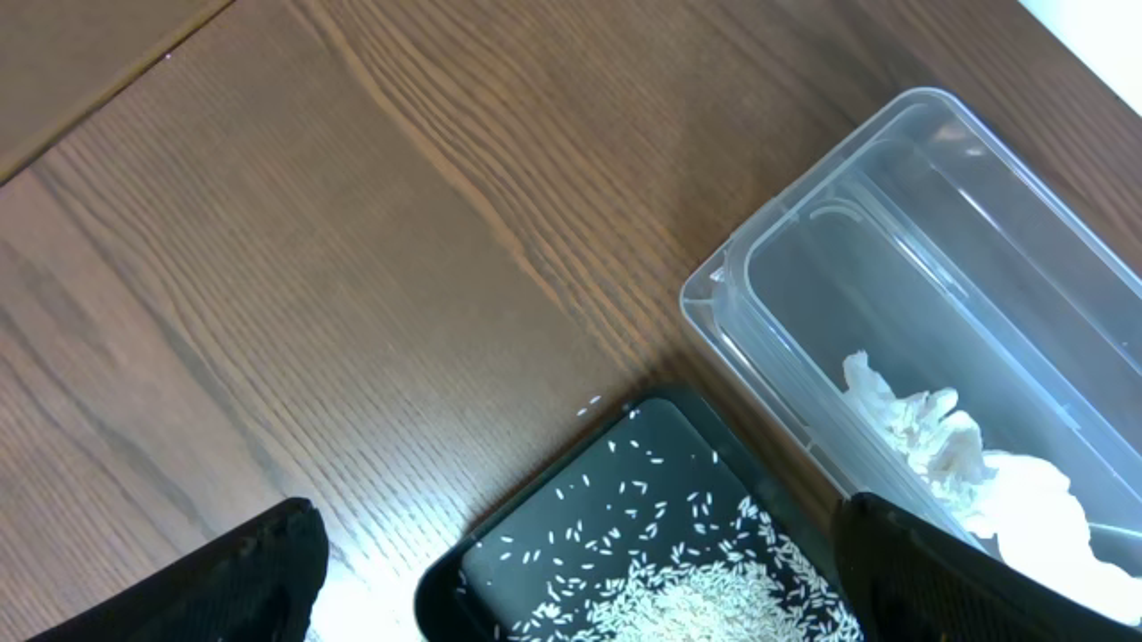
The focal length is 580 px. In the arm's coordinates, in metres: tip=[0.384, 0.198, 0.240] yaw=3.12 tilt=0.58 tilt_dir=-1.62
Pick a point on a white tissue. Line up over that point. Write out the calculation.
White tissue: pixel (1001, 489)
Where the gripper would land: (564, 433)
Offset right in the picture ≈ 0.228 m
Offset up in the picture ≈ -0.025 m
Picture right, in the arm's axes = (cos(yaw), sin(yaw)) = (cos(3.12), sin(3.12)) = (-1.000, 0.022)
Picture up, in the arm's axes = (-sin(yaw), cos(yaw)) = (-0.022, -1.000)
Move = offset right × picture right + offset up × picture up = 0.228 × (-1.000, 0.022) + (-0.025) × (-0.022, -1.000) = (-0.227, 0.030) m
New position = tip + move = (0.384, 0.198) + (-0.227, 0.030) = (0.157, 0.228) m
Length of the move = √((-0.227)² + 0.030²) = 0.229 m
Lined up already (within 0.02 m)? 0.229 ≥ 0.02, so no
